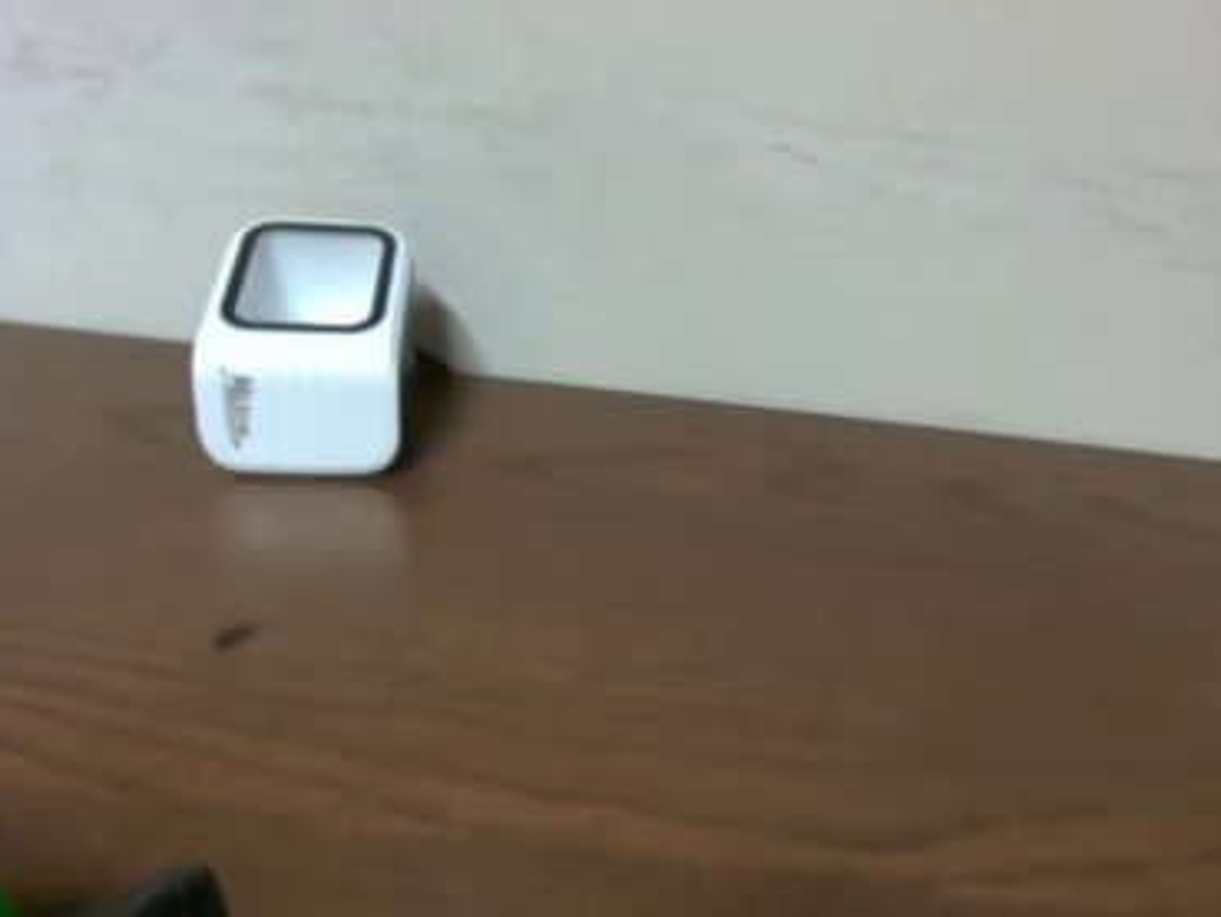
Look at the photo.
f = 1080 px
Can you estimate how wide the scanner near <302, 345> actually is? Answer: Approx. 8.5 centimeters.
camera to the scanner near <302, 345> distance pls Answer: Approx. 45.8 centimeters.
